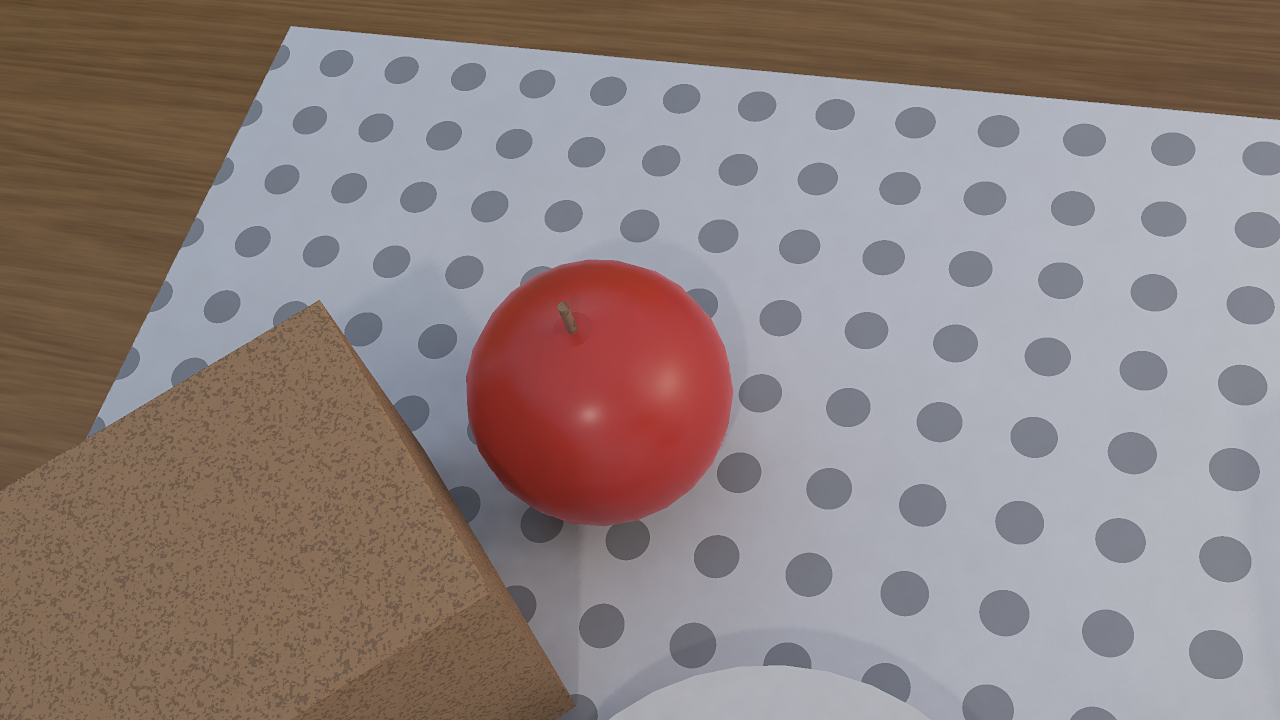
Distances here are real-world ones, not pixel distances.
Operator: how far between the spot at (1234, 25) and the spot at (1214, 663)
No need to be exact.
Robot: About 124 cm.
Operator: Range to the spot at (647, 473)? No need to be exact.
Robot: About 34 cm.
Operator: Less than 110 cm from the camera: is that where the spot at (977, 88) is?
Robot: No.
